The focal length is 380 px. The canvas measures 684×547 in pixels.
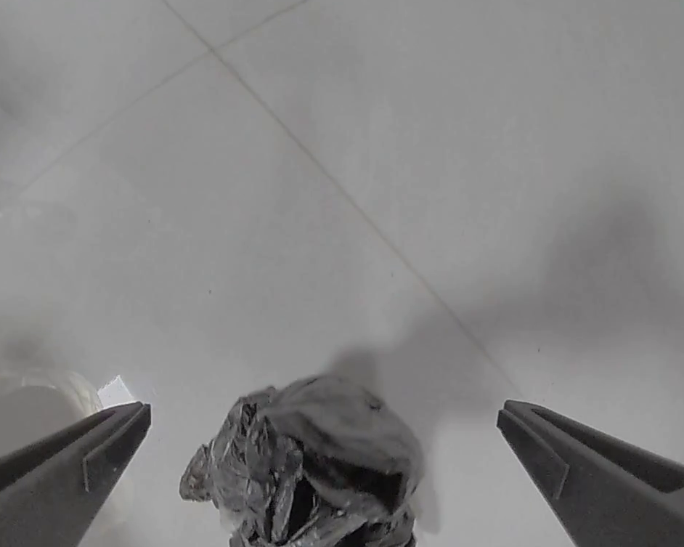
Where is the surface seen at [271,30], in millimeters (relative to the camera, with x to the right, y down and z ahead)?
(-65, -226, 304)

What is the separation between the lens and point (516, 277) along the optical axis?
268mm

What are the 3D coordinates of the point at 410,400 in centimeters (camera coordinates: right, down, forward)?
(4.6, 8.6, 25.0)

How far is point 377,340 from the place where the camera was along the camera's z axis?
256 mm

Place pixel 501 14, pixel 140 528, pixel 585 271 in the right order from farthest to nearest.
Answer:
pixel 501 14 > pixel 585 271 > pixel 140 528

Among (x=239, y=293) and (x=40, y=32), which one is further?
(x=40, y=32)

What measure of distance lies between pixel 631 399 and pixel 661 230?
5.94 inches

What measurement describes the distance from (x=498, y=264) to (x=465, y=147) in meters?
0.098

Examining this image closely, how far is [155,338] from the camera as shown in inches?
9.86

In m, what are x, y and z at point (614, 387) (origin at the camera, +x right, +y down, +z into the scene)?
(0.211, 0.093, 0.255)

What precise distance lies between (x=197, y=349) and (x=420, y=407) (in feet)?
0.514

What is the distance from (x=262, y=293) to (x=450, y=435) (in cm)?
16.2

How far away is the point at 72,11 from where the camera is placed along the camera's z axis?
308 millimetres

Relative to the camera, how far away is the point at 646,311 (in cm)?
26.6

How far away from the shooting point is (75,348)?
0.245 meters

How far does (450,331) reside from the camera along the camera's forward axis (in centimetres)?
25.9

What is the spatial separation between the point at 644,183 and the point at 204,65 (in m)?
0.422

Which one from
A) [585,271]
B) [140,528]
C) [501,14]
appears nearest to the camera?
[140,528]

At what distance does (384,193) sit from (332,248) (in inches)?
2.26

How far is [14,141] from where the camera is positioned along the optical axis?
0.274m

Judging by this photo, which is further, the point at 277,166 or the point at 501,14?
the point at 501,14

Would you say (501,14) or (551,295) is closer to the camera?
(551,295)

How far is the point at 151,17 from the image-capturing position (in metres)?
0.306
